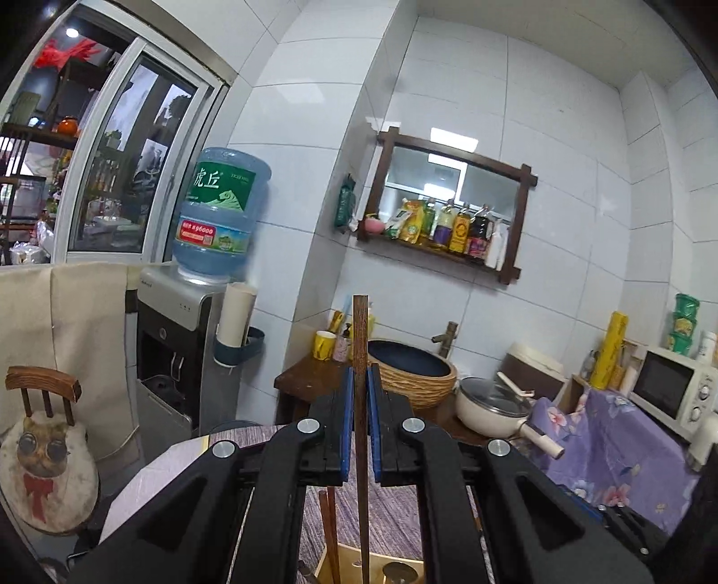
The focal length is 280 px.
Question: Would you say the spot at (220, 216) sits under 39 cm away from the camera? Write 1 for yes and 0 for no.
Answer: 0

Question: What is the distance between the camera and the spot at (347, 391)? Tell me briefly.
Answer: The camera is 10.0 cm from the spot at (347, 391).

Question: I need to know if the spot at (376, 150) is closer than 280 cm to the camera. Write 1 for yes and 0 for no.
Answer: 1

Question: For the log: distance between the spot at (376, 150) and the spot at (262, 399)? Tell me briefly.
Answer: That's roughly 118.8 cm.

